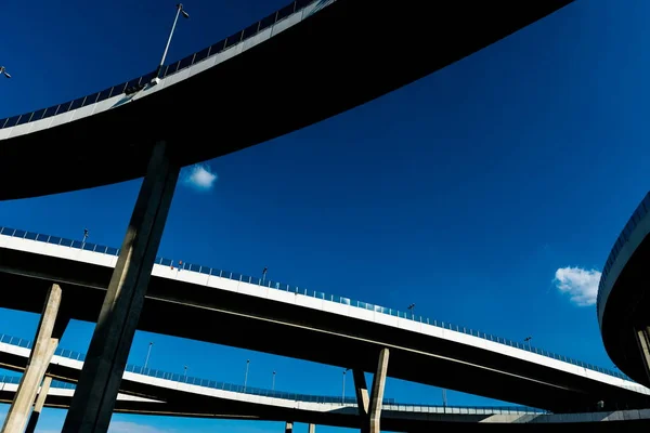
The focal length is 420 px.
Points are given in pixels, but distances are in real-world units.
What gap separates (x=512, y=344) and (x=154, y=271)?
1396 inches

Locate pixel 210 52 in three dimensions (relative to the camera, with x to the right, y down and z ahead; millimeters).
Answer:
(-5736, -8237, 21328)

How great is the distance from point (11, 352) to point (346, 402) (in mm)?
43068

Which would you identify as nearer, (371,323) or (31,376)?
(31,376)

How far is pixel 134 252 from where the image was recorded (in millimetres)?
21141

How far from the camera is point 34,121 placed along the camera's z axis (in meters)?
24.8

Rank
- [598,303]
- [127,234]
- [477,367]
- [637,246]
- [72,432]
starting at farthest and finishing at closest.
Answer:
[477,367] → [598,303] → [637,246] → [127,234] → [72,432]

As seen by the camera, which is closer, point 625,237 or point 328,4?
point 328,4

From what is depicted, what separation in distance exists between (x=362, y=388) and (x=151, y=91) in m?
37.8

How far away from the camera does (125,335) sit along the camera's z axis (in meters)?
20.0

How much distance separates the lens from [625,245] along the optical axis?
88.5ft

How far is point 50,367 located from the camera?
172 feet

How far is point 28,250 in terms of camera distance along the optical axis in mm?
31812

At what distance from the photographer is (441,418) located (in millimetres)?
57188

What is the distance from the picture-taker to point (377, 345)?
136 ft

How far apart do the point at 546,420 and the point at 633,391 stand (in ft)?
44.5

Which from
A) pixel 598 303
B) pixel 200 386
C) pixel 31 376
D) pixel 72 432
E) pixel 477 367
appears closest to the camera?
pixel 72 432

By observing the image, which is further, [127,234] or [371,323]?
[371,323]

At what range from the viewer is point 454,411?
56312mm

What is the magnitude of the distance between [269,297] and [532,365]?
29568mm

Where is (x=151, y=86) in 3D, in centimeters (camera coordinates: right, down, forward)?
(-917, -688, 2241)

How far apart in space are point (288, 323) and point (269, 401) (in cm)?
2845

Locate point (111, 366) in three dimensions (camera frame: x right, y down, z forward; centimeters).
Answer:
(-955, 670, 1897)
